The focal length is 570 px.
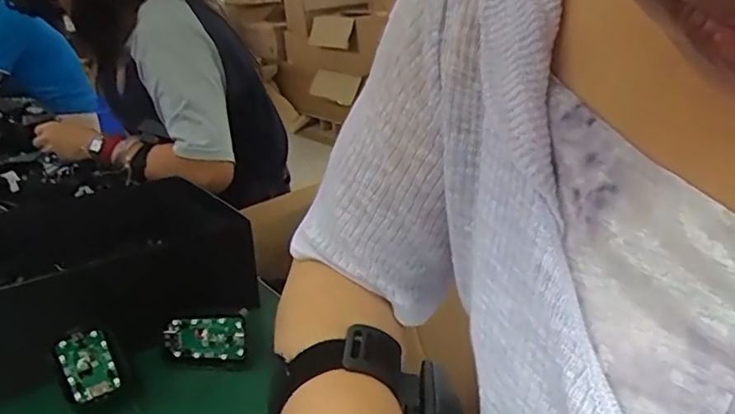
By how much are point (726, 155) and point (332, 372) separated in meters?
0.194

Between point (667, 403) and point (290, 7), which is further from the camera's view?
point (290, 7)

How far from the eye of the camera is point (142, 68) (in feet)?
2.761

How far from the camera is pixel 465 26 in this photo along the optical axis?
23.4cm

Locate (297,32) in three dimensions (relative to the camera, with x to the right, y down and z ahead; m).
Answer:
(-0.346, -0.857, 2.780)

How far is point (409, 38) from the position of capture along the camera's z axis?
0.261m

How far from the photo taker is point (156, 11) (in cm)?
87.1

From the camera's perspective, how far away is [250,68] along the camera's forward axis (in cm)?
98.0

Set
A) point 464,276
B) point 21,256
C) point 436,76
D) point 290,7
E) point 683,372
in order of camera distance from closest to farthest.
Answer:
point 683,372 < point 436,76 < point 464,276 < point 21,256 < point 290,7

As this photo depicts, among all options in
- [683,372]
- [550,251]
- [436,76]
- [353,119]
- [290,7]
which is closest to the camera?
[683,372]

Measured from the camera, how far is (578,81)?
7.73 inches

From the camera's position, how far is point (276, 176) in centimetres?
106.7

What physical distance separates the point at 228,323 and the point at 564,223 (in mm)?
299

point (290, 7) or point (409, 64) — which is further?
point (290, 7)

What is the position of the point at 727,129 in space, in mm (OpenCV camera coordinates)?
(98, -21, 155)

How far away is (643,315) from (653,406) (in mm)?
27

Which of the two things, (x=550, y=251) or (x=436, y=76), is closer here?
(x=550, y=251)

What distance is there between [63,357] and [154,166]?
0.493 metres

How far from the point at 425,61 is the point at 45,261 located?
44.2 centimetres

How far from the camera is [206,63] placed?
2.770 feet

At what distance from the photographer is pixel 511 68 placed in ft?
0.675

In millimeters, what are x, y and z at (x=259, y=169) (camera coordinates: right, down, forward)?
(-194, -67, 1013)

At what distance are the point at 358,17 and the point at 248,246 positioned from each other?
2.258 metres
